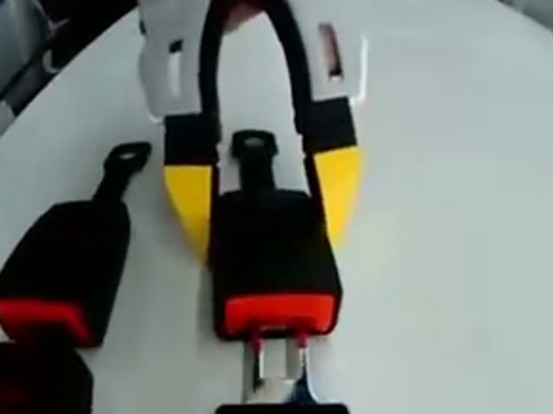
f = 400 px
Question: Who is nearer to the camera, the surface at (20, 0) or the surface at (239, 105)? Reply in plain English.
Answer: Of the two, the surface at (20, 0) and the surface at (239, 105), the one nearest the camera is the surface at (239, 105).

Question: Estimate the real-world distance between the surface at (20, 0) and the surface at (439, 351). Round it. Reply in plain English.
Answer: From the surface at (20, 0) to the surface at (439, 351) it is 91 in.

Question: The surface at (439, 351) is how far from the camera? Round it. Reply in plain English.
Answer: Measured from the camera, the surface at (439, 351) is 6 in away.

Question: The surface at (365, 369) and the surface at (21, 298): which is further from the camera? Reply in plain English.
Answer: Checking the surface at (365, 369) against the surface at (21, 298), the farther from the camera turns out to be the surface at (365, 369).

